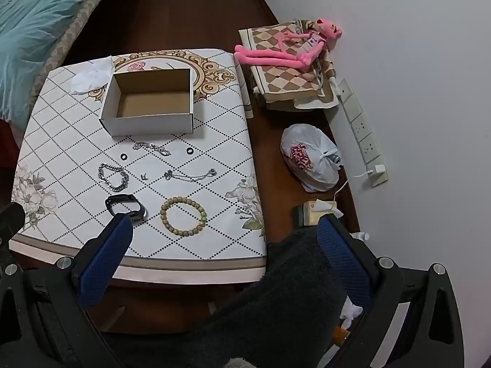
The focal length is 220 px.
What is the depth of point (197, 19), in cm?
133.0
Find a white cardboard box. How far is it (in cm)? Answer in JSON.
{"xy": [143, 101], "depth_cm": 46.1}
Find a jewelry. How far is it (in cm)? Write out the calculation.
Position in the image: (175, 200)
Endpoints: (170, 232), (195, 201)
Apparent size = √((195 − 170)² + (232 − 201)²) = 40 px
Real size ≈ 6.9 cm
Distance from the camera = focal length × real size ÷ apparent size = 220 × 6.9 ÷ 40 = 38.0 cm
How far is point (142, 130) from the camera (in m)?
0.41
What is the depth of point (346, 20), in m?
0.67
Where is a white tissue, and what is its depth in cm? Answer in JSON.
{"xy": [94, 74], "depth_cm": 48.0}
